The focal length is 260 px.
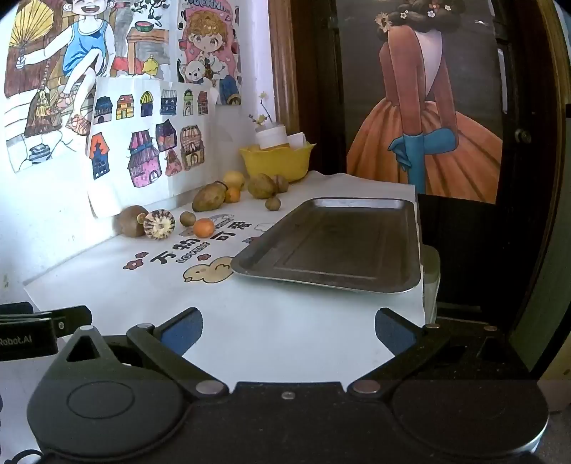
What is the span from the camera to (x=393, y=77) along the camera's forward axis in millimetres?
758

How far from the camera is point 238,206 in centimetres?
55.8

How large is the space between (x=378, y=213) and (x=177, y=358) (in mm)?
445

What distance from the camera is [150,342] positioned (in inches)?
2.82

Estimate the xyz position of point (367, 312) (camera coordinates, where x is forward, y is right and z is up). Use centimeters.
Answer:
(23.1, 7.2, -6.0)

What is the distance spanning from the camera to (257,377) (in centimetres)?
17.5

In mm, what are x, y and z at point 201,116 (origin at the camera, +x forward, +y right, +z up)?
(583, -217, 321)

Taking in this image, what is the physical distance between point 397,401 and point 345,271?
0.251m

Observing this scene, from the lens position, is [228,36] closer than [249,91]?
Yes

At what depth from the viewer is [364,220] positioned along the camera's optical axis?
1.423 feet

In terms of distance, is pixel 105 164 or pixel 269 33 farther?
pixel 269 33

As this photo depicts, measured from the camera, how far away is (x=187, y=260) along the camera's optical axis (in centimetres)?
34.6

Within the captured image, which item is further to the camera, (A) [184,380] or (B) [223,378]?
(B) [223,378]

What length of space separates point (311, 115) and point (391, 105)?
0.295 m

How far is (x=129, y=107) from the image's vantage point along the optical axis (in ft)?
1.297

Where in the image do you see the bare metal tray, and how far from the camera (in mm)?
(360, 281), 263 mm

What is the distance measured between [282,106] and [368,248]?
0.622 m

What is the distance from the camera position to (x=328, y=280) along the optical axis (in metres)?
0.263
